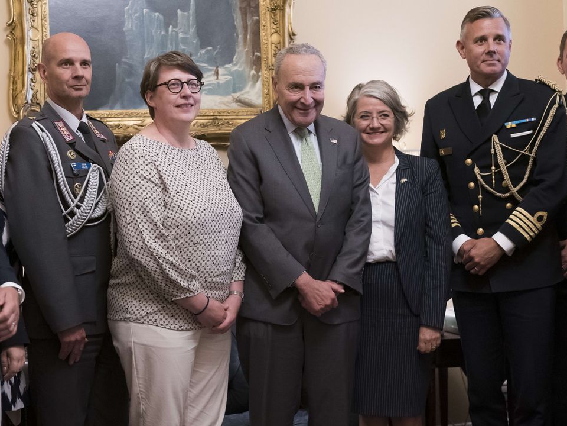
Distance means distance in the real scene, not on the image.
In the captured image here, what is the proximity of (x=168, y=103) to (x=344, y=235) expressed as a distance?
775 millimetres

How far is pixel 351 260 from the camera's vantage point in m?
2.41

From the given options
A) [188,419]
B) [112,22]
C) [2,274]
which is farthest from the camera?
[112,22]

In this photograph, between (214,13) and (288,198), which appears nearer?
(288,198)

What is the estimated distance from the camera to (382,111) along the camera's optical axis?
2.61m

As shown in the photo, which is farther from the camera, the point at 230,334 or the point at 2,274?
the point at 230,334

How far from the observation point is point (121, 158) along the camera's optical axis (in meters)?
2.23

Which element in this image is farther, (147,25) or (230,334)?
(147,25)

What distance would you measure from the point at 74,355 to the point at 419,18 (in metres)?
3.45

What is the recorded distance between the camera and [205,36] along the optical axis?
4.43m

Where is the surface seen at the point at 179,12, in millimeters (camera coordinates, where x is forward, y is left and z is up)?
(4411, 662, 1280)

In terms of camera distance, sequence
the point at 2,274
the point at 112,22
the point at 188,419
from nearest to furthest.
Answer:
the point at 2,274 → the point at 188,419 → the point at 112,22

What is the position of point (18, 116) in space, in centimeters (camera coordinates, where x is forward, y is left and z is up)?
(430, 165, 60)

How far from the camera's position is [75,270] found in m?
2.27

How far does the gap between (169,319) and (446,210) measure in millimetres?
1133

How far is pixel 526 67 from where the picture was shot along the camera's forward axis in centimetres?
482

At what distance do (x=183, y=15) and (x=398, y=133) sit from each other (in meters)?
2.24

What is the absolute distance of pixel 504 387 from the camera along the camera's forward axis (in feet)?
12.0

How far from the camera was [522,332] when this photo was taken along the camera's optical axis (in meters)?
2.55

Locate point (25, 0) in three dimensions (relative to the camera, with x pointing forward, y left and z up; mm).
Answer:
(4240, 1577, 1299)

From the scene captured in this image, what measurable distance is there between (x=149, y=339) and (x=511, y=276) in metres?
1.34

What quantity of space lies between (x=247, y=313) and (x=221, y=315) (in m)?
0.20

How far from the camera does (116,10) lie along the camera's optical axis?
14.3ft
